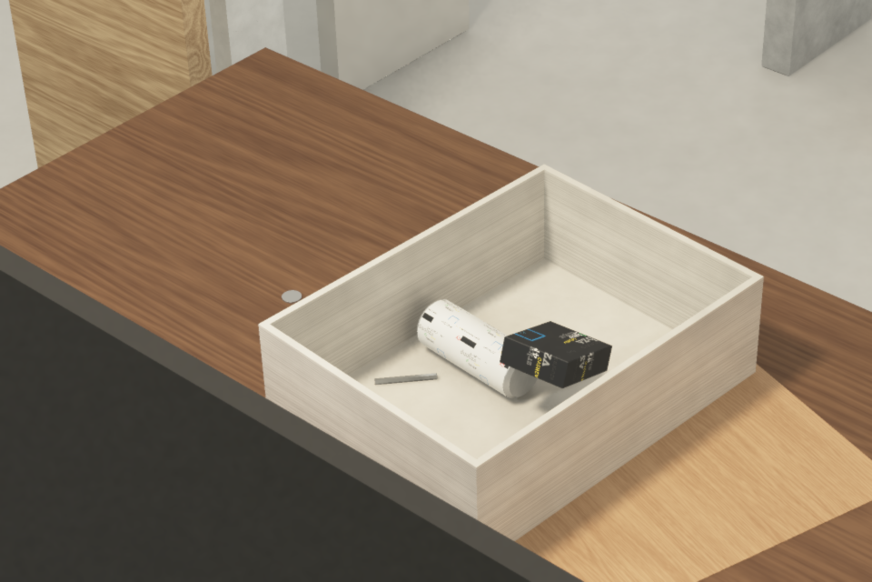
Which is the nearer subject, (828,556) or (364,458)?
(364,458)

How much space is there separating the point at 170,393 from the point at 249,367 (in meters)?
0.71

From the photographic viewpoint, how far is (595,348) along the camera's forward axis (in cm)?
192.5

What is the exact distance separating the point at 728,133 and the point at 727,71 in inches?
9.00

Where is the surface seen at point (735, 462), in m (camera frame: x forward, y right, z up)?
(1.903, 0.290, -0.166)

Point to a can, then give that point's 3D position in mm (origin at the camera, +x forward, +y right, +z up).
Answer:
(470, 346), at (1985, 35, -56)

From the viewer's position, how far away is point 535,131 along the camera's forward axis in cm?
363.8

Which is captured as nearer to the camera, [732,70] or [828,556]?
[828,556]

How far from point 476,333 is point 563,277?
0.20 m

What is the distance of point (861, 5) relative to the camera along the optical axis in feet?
12.76

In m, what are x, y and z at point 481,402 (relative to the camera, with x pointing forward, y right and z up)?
(1.983, 0.046, -0.112)

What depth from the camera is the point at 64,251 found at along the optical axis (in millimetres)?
2229

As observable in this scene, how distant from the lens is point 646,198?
11.303 ft

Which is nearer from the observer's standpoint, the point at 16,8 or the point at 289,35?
the point at 16,8

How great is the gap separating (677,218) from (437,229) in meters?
1.43

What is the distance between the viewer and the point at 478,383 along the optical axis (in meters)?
2.01

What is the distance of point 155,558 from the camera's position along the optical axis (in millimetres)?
1466

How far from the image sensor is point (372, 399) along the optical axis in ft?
5.93
